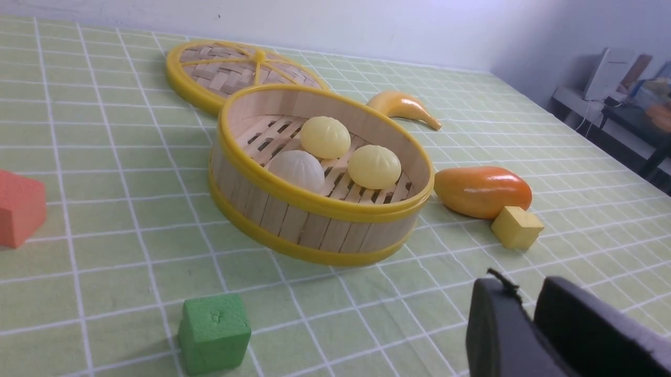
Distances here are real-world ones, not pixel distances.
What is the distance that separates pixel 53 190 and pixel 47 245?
62mm

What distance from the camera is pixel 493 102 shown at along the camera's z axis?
99.9 cm

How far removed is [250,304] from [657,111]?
1597mm

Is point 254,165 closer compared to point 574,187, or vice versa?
point 254,165

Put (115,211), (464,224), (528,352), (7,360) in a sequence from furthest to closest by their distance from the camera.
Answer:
(464,224)
(115,211)
(7,360)
(528,352)

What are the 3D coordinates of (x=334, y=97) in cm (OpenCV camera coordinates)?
(-0.5, -11.2, 54.5)

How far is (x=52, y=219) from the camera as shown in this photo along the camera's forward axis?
1.147ft

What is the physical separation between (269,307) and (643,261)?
51.7 cm

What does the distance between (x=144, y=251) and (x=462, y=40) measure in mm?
962

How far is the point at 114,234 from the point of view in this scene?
0.357 metres

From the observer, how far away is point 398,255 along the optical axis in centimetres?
45.0

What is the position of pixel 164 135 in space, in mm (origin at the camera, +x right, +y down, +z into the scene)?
(-177, -60, 483)

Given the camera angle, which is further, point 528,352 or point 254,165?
point 254,165

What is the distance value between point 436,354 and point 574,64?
1.396m

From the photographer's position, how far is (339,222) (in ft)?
1.250

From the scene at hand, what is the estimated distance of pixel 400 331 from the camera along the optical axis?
372 millimetres

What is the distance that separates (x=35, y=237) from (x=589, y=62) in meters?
1.624

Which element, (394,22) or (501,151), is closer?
(501,151)

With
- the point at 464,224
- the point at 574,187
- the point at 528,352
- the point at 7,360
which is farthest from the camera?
the point at 574,187

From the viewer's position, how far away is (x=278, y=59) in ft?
2.276

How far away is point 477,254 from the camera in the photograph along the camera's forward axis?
0.497m

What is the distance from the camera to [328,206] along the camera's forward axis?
37.1cm

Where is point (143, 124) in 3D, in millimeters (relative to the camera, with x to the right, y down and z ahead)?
(-200, -71, 487)
